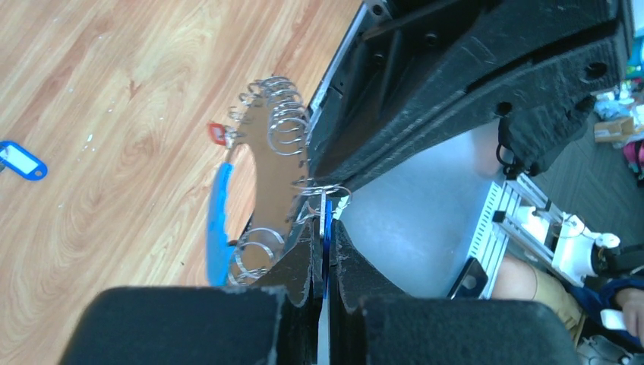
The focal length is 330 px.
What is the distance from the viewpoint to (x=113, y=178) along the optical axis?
0.381 metres

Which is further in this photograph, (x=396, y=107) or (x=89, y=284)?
(x=89, y=284)

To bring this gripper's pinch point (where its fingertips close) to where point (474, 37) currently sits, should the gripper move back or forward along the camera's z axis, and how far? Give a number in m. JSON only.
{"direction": "back", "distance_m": 0.032}

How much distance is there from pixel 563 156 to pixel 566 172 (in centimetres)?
14.7

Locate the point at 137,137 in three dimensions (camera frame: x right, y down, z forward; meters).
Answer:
(-0.229, -0.058, 0.393)

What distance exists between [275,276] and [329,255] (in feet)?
0.074

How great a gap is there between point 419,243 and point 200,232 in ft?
1.326

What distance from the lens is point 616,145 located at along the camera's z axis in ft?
10.481

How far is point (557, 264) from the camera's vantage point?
848 millimetres

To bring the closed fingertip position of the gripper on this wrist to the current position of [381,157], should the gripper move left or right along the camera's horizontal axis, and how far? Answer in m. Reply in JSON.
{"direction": "right", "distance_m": 0.025}

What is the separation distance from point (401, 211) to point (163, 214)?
0.395 meters

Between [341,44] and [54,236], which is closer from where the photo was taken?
[54,236]

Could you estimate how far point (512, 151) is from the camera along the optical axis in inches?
28.33

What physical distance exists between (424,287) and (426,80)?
590 mm

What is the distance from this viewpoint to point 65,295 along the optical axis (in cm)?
36.0

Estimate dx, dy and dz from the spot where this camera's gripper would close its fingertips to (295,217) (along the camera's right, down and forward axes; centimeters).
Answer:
(-1.4, -0.3, 0.2)

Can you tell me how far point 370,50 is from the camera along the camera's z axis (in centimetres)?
16.9

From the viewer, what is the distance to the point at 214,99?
43.7 centimetres

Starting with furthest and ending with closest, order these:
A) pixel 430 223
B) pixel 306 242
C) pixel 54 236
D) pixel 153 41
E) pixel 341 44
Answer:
pixel 430 223 → pixel 341 44 → pixel 153 41 → pixel 54 236 → pixel 306 242

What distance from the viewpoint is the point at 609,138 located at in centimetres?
294.9

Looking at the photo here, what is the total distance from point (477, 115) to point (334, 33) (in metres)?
0.452

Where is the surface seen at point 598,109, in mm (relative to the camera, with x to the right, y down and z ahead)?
(2506, -701, 3001)

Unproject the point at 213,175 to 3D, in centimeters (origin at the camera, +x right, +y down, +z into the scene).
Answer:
(-15.3, -1.4, 44.0)

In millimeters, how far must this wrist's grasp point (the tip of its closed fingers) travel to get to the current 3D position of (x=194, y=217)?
329

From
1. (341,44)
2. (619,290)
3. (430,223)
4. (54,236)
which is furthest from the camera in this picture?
(619,290)

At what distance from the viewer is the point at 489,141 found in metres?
0.739
